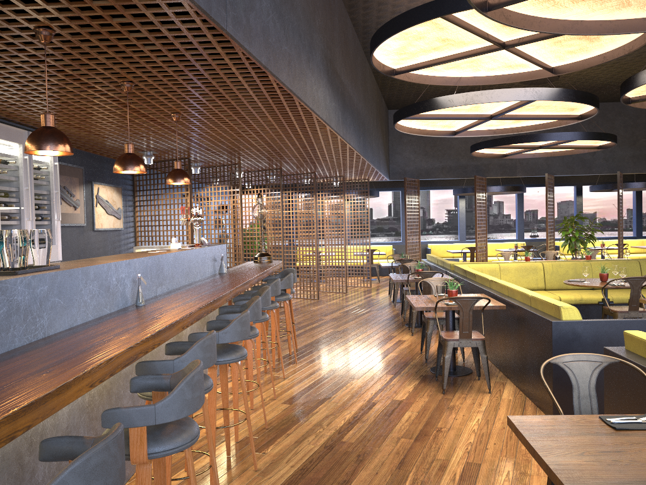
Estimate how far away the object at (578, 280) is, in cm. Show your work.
Endpoints: (568, 280), (586, 280)
Physical size ≈ 24.3 cm
Size in pixels = 586 − 568 = 18 px
Focal length ≈ 560 px
Depth = focal length × physical size ÷ size in pixels = 560 × 24.3 ÷ 18 = 756.0 cm
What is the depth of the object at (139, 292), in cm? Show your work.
Endpoints: (139, 273), (139, 306)
Physical size ≈ 21.4 cm
Size in pixels = 306 − 273 = 33 px
Depth = focal length × physical size ÷ size in pixels = 560 × 21.4 ÷ 33 = 363.2 cm
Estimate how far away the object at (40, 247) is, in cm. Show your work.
Endpoints: (40, 229), (41, 266)
Physical size ≈ 19.0 cm
Size in pixels = √((41 − 40)² + (266 − 229)²) = 37 px
Depth = focal length × physical size ÷ size in pixels = 560 × 19.0 ÷ 37 = 287.6 cm
